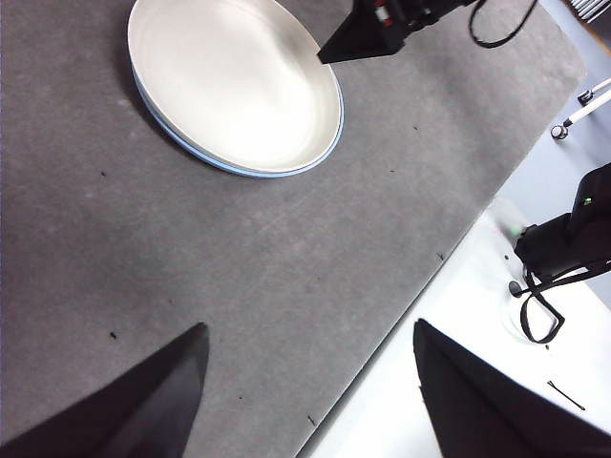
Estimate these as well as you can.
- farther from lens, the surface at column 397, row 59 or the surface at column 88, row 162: The surface at column 397, row 59
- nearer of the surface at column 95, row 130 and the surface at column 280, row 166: The surface at column 95, row 130
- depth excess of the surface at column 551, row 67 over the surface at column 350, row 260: 0.333 m
